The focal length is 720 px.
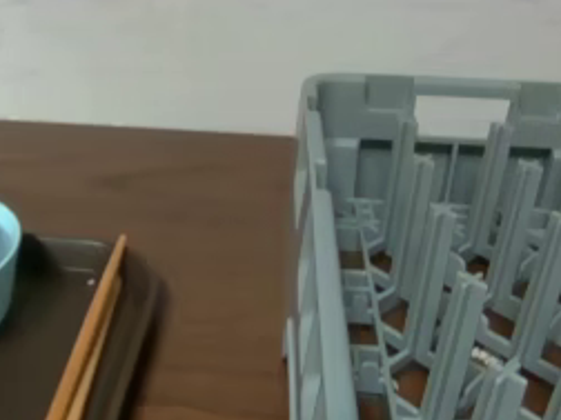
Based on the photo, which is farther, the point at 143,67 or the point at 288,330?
the point at 143,67

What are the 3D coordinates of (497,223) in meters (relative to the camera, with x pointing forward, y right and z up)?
(0.480, 0.138, -0.009)

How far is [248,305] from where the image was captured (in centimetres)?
41.0

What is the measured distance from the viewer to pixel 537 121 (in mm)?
471

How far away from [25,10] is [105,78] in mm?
85

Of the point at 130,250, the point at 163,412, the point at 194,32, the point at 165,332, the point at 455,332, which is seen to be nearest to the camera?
the point at 455,332

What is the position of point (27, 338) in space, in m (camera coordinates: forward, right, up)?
(0.364, -0.132, -0.067)

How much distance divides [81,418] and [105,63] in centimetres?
36.6

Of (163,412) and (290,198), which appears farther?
(290,198)

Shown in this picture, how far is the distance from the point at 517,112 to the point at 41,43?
1.240ft

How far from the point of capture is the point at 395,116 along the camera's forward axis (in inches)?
18.57

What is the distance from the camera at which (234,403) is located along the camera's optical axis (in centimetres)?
34.1

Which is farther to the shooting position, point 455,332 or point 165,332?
point 165,332

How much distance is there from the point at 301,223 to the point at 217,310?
0.087 metres

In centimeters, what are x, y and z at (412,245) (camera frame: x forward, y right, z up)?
(41.2, 7.3, -2.0)

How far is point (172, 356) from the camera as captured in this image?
366 millimetres

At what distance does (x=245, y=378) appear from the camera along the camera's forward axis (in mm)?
355

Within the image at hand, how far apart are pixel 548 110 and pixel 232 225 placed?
0.213m

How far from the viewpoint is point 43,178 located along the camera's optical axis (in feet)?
1.741

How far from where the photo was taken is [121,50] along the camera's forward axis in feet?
1.952

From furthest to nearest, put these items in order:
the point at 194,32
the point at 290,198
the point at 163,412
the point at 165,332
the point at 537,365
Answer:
the point at 194,32
the point at 290,198
the point at 165,332
the point at 537,365
the point at 163,412

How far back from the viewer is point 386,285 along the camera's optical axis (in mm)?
414

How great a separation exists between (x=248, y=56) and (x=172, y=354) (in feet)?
1.002
